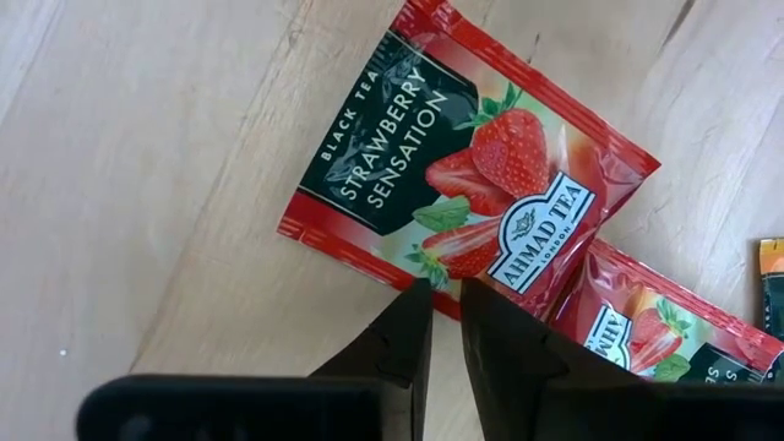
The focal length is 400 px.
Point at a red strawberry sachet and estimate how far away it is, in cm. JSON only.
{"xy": [469, 178], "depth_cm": 9.5}
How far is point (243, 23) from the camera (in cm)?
9.1
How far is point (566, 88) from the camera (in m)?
0.107
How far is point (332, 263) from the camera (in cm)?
9.9
